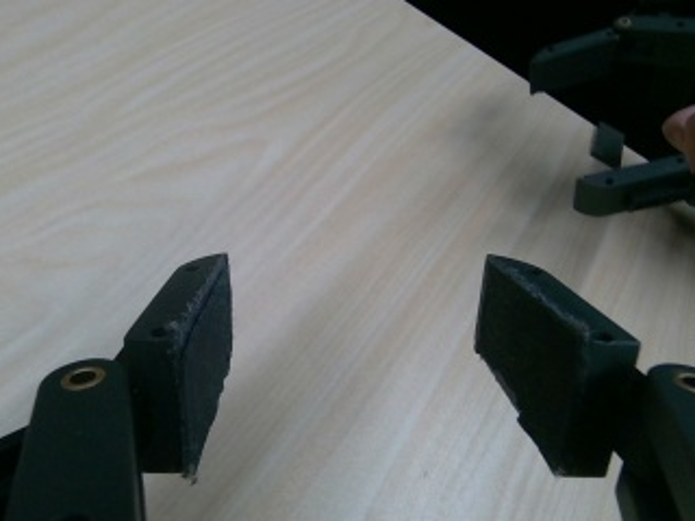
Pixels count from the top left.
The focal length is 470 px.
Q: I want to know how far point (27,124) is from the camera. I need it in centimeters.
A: 19.0cm
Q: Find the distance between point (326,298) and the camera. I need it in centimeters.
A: 19.4cm
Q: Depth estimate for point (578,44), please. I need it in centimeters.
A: 24.5cm
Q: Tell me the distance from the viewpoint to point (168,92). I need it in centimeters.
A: 23.1cm
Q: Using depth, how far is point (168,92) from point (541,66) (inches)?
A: 7.6in
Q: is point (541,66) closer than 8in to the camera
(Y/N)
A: N
